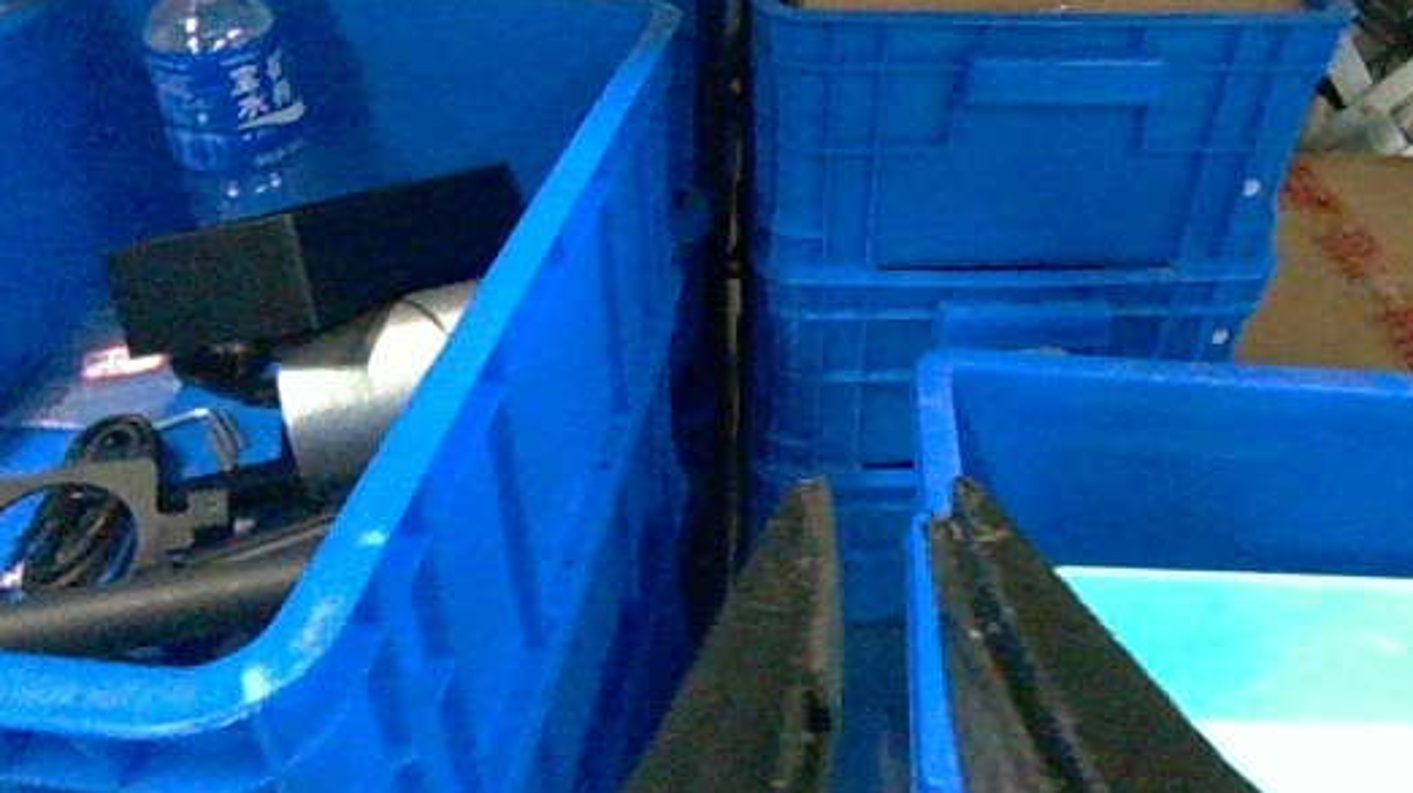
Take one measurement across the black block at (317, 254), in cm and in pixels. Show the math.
Real size ~ 5.1 cm
Endpoints: (306, 206), (334, 328)
Size in the image = sqrt((334 - 306)**2 + (328 - 206)**2) = 125 px
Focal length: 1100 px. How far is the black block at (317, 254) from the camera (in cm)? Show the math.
Depth = focal length * real size / size in the image = 1100 * 5.1 / 125 = 44.9 cm
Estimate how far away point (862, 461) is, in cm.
72.7
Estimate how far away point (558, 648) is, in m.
0.425
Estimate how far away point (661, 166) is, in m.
0.566
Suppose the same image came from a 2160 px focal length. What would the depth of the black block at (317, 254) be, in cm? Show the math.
Depth = focal length * real size / size in the image = 2160 * 5.1 / 125 = 88.1 cm
